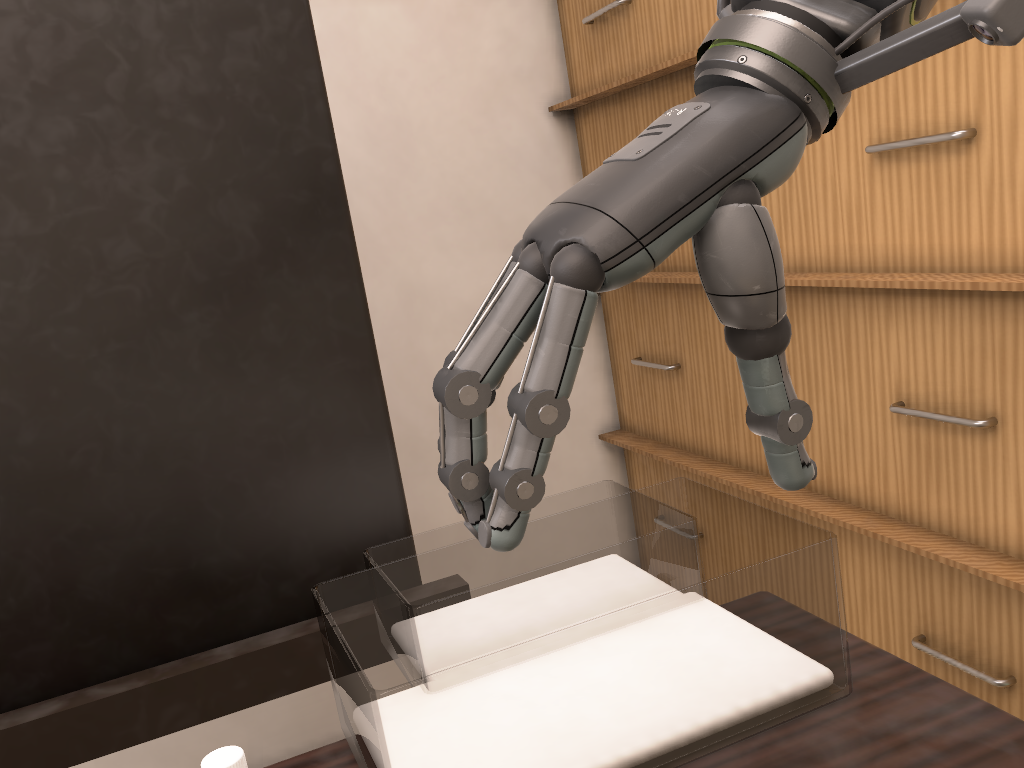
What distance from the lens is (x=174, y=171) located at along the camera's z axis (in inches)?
38.29

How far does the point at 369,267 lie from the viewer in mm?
1997

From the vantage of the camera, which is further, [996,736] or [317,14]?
[317,14]

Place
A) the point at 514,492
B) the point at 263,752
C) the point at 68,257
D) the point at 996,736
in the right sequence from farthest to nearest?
the point at 263,752 → the point at 68,257 → the point at 996,736 → the point at 514,492

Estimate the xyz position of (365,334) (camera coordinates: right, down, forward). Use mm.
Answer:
(-165, -56, 1065)

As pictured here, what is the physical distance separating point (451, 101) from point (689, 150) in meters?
1.755

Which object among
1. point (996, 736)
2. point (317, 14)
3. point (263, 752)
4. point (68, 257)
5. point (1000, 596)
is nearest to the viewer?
point (996, 736)

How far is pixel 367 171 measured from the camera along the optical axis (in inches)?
77.66

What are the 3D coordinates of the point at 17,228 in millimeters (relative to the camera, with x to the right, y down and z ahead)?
(-484, -152, 926)

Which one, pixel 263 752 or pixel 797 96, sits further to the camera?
pixel 263 752

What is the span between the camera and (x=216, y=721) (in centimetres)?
198.3

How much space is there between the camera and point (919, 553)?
1331mm

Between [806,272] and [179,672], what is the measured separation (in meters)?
1.085

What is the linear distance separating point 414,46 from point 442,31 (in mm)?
71

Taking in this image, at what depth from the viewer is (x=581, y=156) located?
2140 mm

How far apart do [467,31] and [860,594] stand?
1.367m

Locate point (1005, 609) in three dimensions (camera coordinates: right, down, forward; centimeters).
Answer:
(67.2, 30.7, 128.7)

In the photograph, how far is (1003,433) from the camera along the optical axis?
1.225 m

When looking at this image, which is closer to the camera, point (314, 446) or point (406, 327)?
point (314, 446)

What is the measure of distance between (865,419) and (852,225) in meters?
0.300

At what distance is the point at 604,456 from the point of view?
2257mm

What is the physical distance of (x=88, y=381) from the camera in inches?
37.98

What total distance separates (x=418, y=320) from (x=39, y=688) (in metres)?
1.196
